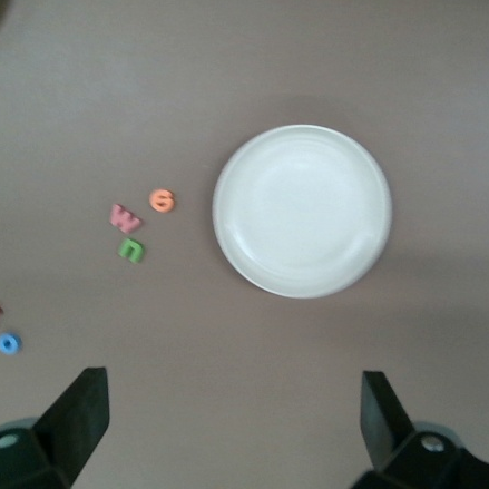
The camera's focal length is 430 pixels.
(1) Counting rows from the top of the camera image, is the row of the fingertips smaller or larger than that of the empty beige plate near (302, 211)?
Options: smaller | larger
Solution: larger
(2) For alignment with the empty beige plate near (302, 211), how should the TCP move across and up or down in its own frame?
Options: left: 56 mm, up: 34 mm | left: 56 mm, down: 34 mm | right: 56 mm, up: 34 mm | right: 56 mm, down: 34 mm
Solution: right: 56 mm, up: 34 mm
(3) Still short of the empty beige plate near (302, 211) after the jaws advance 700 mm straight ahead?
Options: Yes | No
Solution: No
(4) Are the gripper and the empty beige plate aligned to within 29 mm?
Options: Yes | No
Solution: No
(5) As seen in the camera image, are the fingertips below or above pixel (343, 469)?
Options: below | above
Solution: above
